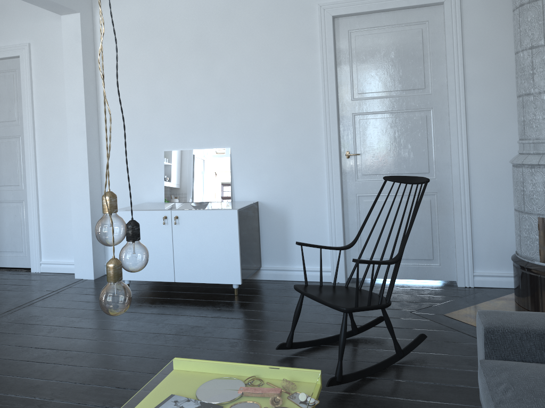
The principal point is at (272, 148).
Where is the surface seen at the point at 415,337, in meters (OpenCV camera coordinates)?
(0.89, 1.18, 2.92)

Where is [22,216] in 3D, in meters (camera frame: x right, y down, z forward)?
(-2.78, 0.76, 5.20)

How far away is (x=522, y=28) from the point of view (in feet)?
10.8

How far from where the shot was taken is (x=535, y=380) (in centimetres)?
160

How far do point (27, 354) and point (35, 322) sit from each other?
0.63 meters

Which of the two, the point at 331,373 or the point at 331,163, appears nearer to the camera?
the point at 331,373

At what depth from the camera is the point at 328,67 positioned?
413 cm

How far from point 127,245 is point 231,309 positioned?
259cm

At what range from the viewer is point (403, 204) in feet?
13.3

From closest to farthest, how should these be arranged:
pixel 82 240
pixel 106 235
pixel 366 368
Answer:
pixel 106 235
pixel 366 368
pixel 82 240

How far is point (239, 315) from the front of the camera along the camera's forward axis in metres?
3.45

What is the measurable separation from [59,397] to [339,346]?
1460 mm

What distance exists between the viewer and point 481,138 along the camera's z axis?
381cm

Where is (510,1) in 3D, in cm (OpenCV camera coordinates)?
(190, -117, 373)

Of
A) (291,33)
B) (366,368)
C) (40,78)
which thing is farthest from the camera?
(40,78)

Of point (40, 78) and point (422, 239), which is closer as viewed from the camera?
point (422, 239)

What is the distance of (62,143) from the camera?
4.96m

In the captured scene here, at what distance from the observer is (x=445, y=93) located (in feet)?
12.9

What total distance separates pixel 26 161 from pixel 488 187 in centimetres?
458

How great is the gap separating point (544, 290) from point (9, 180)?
5.22 m

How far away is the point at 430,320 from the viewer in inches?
125

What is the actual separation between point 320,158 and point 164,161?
5.11ft

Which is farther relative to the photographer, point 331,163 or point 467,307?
point 331,163
